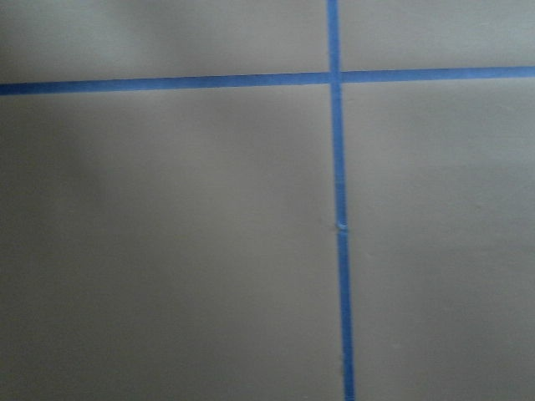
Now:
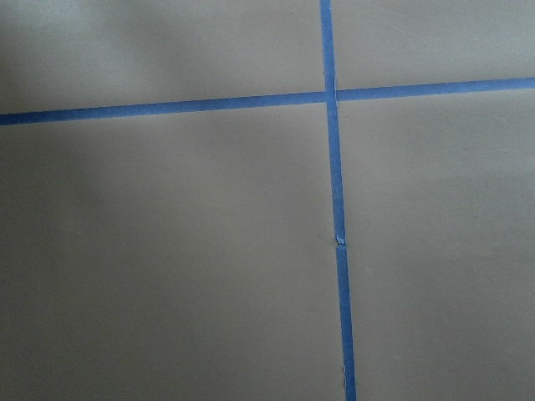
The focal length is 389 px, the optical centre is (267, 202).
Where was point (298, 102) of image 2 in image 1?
[302, 82]
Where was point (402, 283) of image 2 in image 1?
[402, 272]
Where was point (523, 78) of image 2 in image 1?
[530, 66]
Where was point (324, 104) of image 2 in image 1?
[328, 85]
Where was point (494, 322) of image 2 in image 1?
[493, 313]
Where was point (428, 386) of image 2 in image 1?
[425, 377]
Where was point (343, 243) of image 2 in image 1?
[345, 229]
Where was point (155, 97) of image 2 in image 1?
[153, 72]
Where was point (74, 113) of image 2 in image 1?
[66, 85]
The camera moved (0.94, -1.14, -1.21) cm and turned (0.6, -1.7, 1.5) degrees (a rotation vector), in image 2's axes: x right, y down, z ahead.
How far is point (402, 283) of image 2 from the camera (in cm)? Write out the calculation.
Same point in image 1: (402, 272)
Lens distortion: small
Without the rotation = (402, 272) rotated by (-0.6, 1.7, -1.5) degrees = (417, 273)
Parallax in x = 417 − 402 = 15 px
Pixels from centre = 417 − 267 = 150 px
Depth = (focal length × move right − pixels from centre × move ahead) ÷ parallax = (389 × 0.94 − 150 × (-1.21)) ÷ 15 = (365.66 − (-181.5)) ÷ 15 = 547.16 ÷ 15 = 36.5 cm
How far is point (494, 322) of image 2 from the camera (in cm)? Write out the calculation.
Same point in image 1: (493, 313)
Lens distortion: small
Without the rotation = (493, 313) rotated by (-0.6, 1.7, -1.5) degrees = (512, 313)
Parallax in x = 512 − 494 = 18 px
Pixels from centre = 512 − 267 = 245 px
Depth = (focal length × move right − pixels from centre × move ahead) ÷ parallax = (389 × 0.94 − 245 × (-1.21)) ÷ 18 = (365.66 − (-296.45)) ÷ 18 = 662.11 ÷ 18 = 36.8 cm
